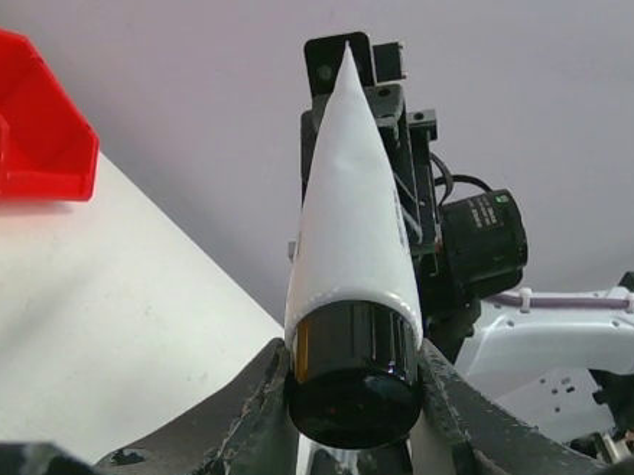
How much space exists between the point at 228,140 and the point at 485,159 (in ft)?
1.125

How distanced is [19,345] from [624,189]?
719mm

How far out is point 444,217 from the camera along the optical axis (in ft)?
1.208

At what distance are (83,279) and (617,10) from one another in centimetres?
66.3

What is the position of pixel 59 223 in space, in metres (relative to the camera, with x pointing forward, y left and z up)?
(0.615, 0.270, 0.014)

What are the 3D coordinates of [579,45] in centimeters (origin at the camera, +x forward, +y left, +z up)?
(67.1, -31.4, 22.9)

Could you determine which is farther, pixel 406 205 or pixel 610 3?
pixel 610 3

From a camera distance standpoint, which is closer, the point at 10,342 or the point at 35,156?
the point at 10,342

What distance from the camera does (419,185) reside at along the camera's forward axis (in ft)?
0.992

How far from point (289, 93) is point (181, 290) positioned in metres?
0.287

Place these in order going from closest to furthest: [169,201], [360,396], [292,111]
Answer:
[360,396] → [292,111] → [169,201]

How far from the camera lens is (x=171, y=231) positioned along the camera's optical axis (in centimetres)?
76.4

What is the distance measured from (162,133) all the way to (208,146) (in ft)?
0.210

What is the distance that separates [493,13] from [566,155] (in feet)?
0.660

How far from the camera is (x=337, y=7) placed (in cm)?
70.2

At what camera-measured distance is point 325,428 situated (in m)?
0.114

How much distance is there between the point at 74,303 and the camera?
55.5 cm

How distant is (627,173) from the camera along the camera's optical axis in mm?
722

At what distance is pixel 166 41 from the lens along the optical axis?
0.745 metres

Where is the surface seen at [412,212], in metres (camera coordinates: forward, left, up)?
(0.283, -0.048, 0.012)

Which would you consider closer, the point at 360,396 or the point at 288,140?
the point at 360,396

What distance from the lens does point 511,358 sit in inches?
17.22

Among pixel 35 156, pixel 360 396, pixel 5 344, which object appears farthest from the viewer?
pixel 35 156
